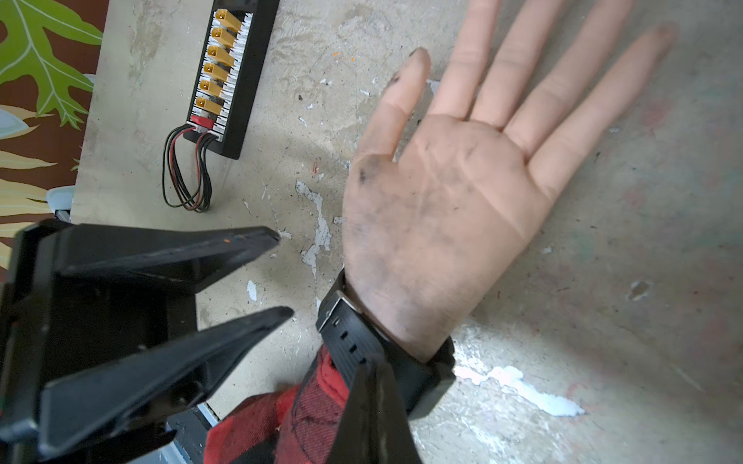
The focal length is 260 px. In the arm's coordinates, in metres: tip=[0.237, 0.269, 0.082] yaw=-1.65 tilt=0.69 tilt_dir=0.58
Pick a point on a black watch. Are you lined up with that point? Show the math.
Black watch: at (349, 333)
Going straight down, the gripper lands at: (388, 363)
Offset right in the image ≈ -0.017 m
Offset up in the image ≈ 0.010 m
Image right, in the arm's axes = (cos(yaw), sin(yaw)) = (cos(-1.65), sin(-1.65)) = (-0.079, -0.997)
Image up, in the arm's axes = (-sin(yaw), cos(yaw)) = (0.997, -0.079)
Move = offset right × image right + offset up × image up = -0.017 × (-0.079, -0.997) + 0.010 × (0.997, -0.079) = (0.011, 0.016) m
Target = tip + move = (0.237, 0.269) + (0.011, 0.016) = (0.248, 0.285) m
Distance to move = √(0.011² + 0.016²) = 0.019 m
Lined up (within 0.02 m)? 0.019 < 0.02, so yes
